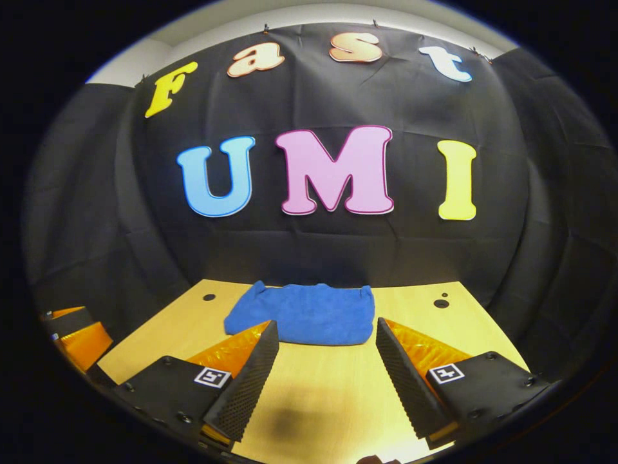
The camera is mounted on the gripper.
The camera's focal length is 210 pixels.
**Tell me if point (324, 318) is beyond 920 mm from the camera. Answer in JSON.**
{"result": false}

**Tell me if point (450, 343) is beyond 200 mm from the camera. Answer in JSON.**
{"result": true}

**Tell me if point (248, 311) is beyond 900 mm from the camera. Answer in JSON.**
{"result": false}

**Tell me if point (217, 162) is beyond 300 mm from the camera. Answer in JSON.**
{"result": true}

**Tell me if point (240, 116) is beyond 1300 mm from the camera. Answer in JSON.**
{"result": false}

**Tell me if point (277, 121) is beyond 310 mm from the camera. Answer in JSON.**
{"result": true}

